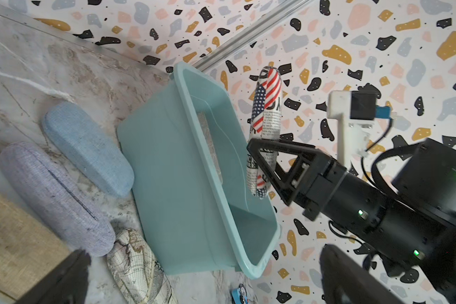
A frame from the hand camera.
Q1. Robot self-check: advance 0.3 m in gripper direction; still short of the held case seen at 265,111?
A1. no

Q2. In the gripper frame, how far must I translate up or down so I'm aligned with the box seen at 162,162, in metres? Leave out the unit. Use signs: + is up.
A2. -0.127

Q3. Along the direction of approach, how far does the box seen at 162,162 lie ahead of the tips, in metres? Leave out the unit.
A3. 0.245

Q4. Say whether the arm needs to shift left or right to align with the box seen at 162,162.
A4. left

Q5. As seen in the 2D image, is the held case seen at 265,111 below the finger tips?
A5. no

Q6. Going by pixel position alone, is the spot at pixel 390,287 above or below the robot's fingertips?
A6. below

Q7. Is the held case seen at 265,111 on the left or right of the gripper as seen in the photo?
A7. right

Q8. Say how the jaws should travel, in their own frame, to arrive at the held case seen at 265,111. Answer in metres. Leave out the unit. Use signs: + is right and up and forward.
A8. 0.078, -0.029, 0.206

